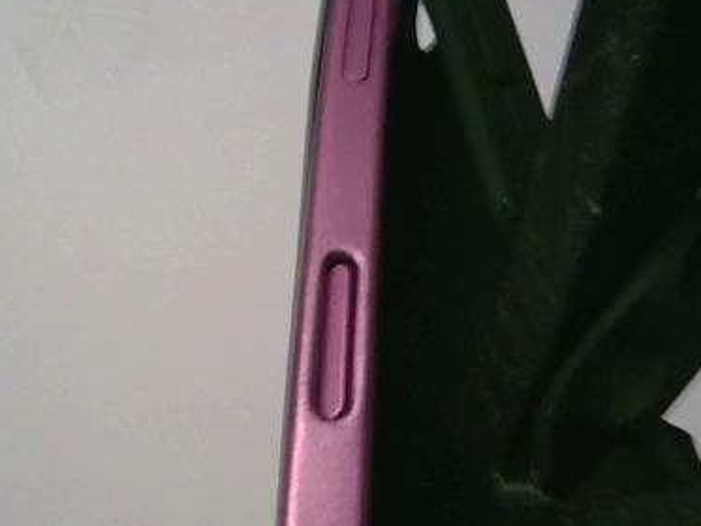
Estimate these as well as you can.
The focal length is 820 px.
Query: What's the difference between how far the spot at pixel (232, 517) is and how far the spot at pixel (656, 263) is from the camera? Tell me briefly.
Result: About 37.0 centimetres.
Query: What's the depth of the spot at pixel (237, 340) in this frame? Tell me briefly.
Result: Roughly 46.9 centimetres.
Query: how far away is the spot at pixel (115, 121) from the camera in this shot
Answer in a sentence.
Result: I'd say 50.5 centimetres.
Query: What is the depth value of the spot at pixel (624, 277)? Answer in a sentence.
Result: It's about 7.6 centimetres away.
